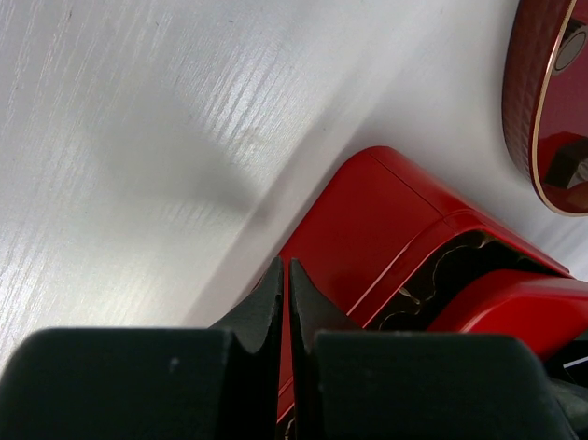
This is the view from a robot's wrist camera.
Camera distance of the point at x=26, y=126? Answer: 10.4 centimetres from the camera.
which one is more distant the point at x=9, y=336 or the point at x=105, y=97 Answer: The point at x=9, y=336 is the farther one.
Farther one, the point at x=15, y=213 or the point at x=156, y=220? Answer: Looks like the point at x=156, y=220.
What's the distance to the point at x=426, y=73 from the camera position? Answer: About 15.4 centimetres from the camera.
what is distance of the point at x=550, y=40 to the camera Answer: It's 14.2 centimetres away.
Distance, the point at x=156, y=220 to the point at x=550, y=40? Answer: Estimated: 16.7 centimetres.
